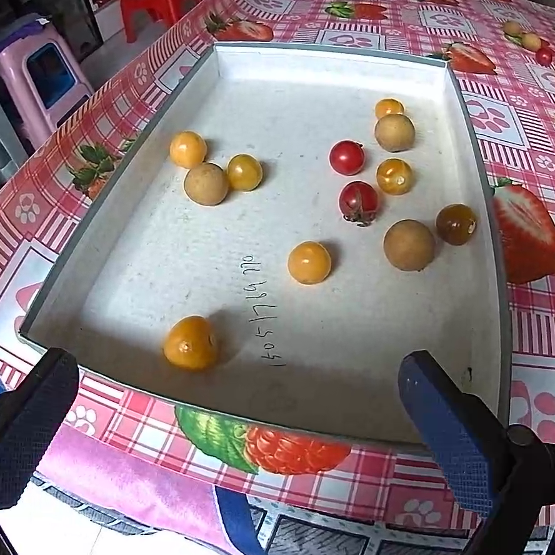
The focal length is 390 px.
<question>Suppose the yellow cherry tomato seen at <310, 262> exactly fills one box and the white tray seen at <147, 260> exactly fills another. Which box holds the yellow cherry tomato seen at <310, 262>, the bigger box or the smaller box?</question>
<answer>The smaller box</answer>
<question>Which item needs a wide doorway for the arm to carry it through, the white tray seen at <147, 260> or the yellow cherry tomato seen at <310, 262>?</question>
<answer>The white tray</answer>
